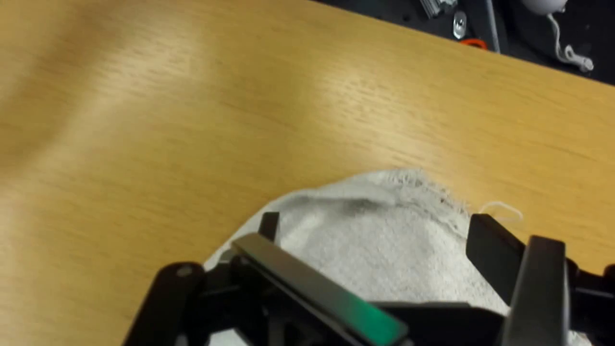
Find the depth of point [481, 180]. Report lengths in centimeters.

20.6

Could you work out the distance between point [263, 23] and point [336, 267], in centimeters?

14.6

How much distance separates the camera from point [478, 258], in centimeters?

15.3

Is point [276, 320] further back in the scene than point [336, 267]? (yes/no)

No

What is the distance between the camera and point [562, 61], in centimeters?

31.7

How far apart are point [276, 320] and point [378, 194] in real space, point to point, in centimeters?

11.5

